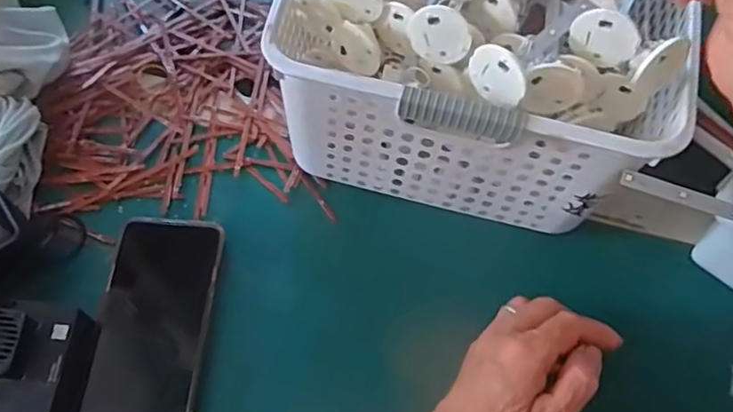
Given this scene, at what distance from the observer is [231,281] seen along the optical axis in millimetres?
428

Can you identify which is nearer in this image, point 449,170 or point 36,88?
point 449,170

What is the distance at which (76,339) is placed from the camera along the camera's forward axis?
0.38 meters

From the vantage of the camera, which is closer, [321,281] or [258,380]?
[258,380]

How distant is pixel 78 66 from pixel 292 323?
291 mm

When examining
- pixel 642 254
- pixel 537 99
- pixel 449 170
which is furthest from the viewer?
pixel 642 254

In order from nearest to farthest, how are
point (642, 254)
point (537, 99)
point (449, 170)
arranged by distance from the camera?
point (537, 99), point (449, 170), point (642, 254)

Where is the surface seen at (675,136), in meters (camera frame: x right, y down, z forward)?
(0.170, -0.038, 0.352)

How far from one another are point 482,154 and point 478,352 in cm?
12.6

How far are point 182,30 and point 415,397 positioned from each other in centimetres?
37.7

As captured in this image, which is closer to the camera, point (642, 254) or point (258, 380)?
point (258, 380)

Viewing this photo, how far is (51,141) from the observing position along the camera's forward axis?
1.544ft

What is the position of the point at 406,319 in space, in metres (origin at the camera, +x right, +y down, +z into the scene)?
(0.028, 0.082, 0.437)

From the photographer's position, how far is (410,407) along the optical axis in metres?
0.40

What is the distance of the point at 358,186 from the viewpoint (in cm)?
46.0

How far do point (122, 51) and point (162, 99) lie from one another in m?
0.06

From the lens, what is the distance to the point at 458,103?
1.292 feet

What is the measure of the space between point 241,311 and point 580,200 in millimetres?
240

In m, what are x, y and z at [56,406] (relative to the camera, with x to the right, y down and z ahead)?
(-0.193, 0.125, 0.359)

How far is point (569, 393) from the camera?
33.8 centimetres

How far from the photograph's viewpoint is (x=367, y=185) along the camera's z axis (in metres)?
0.46

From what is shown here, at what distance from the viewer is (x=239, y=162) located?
1.548ft

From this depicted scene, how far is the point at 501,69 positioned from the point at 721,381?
26.0 centimetres
